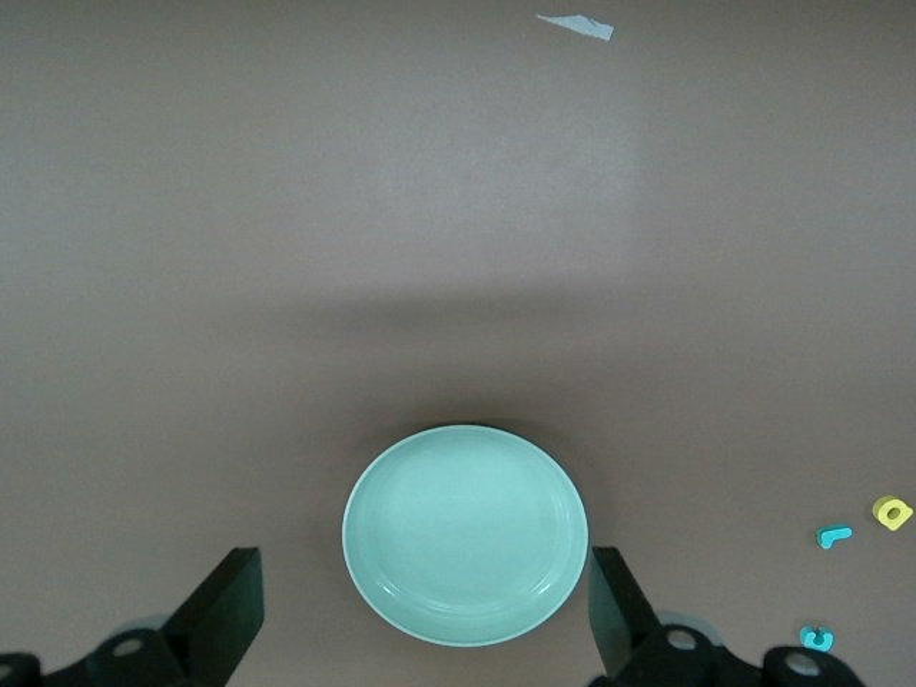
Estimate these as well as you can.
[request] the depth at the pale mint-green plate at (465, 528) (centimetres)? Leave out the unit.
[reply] 46.7
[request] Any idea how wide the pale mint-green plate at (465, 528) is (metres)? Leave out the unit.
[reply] 0.195
